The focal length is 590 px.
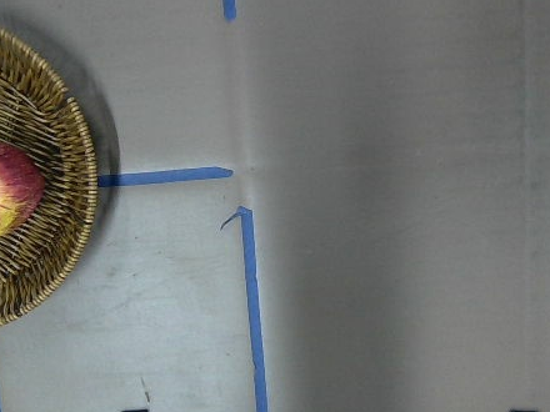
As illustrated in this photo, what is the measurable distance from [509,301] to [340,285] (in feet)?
0.491

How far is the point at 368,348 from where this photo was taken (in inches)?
20.31

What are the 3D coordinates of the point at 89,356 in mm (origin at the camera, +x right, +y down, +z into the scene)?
(-166, 135, 516)

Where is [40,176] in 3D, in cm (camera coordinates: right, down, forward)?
(-18.7, -2.3, 46.9)

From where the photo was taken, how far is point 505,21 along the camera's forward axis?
0.480 metres

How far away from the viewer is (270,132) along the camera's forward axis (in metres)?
0.492

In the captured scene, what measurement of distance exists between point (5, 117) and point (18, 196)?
85 mm

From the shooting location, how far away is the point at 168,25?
481 millimetres

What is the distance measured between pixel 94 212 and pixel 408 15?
308mm

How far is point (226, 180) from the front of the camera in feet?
1.631

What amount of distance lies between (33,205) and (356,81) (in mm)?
281

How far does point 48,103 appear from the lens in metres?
0.478

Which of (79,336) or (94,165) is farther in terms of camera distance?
(79,336)

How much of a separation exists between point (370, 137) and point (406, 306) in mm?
151

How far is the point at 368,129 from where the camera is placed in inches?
19.38

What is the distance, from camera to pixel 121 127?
49.2cm

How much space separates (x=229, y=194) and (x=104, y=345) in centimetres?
17.6

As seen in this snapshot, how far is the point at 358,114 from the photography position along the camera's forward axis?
49.1cm

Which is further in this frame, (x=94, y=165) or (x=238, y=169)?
(x=238, y=169)

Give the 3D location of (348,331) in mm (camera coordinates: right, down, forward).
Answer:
(65, 112, 514)

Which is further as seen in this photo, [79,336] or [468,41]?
[79,336]
